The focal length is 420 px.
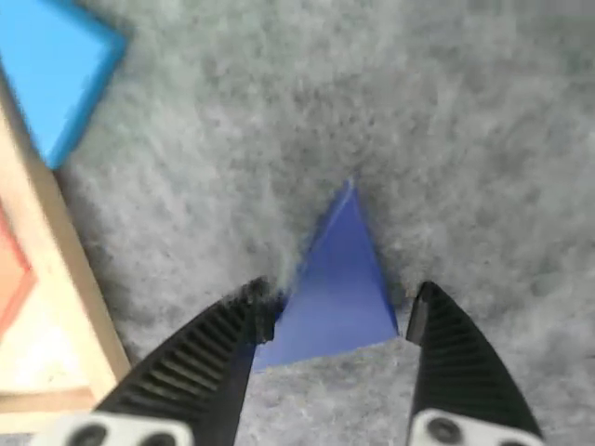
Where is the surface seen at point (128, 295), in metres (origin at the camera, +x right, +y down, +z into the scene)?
(-0.051, 0.024, 0.131)

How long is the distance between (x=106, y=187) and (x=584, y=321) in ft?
0.481

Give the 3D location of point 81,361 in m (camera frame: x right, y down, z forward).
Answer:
(-0.064, 0.043, 0.128)

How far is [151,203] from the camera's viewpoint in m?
0.116

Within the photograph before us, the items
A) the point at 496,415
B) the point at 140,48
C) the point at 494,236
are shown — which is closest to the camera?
the point at 496,415

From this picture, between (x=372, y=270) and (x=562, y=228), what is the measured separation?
54 millimetres

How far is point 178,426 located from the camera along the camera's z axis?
0.238 feet

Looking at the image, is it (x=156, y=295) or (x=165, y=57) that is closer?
(x=165, y=57)

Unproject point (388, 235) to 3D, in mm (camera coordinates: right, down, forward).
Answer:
(27, 5, 120)

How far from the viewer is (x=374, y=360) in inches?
5.52

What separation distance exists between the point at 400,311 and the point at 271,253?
4.4 cm

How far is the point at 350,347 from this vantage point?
0.419 ft

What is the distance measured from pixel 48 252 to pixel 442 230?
0.106 metres

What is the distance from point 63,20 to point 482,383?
11.3 cm

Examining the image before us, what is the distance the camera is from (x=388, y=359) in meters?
0.140

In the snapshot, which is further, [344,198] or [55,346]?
[55,346]

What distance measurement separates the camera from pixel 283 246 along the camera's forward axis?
0.399 feet

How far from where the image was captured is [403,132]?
0.106m

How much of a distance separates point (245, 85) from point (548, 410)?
148 millimetres

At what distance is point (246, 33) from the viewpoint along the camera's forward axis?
9.6 cm

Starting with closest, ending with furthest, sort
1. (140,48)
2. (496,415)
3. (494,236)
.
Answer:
(496,415)
(140,48)
(494,236)

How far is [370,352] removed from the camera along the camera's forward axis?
139 millimetres

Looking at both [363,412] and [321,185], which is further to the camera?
[363,412]
